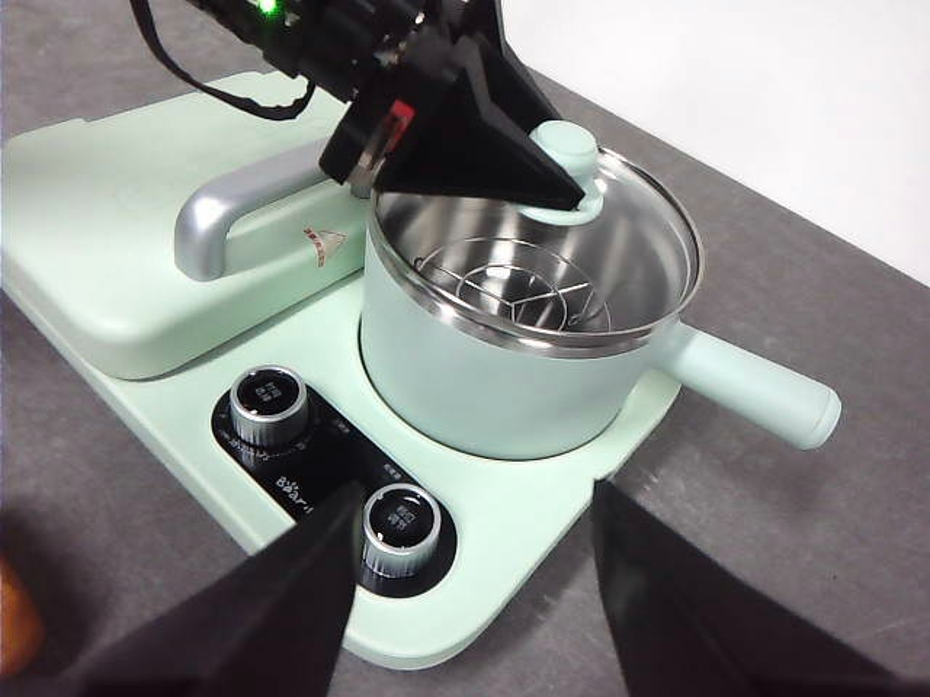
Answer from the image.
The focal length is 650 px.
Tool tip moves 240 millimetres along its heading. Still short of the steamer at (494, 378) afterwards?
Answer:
no
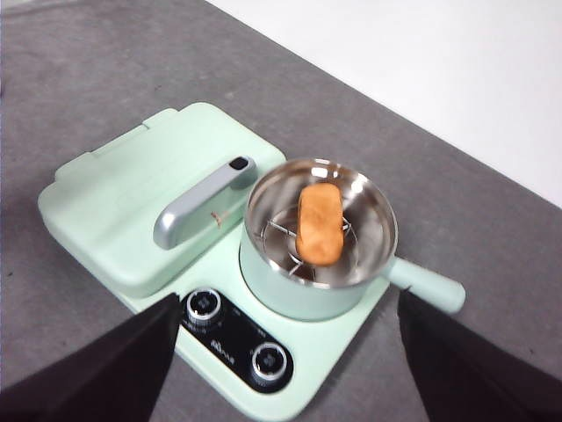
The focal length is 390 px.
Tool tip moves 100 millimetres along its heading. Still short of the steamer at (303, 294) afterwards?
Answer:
yes
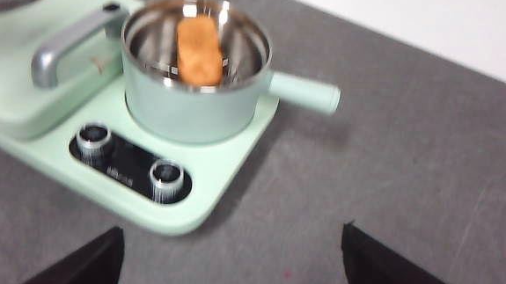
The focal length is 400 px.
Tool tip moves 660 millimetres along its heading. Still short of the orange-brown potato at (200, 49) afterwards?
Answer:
no
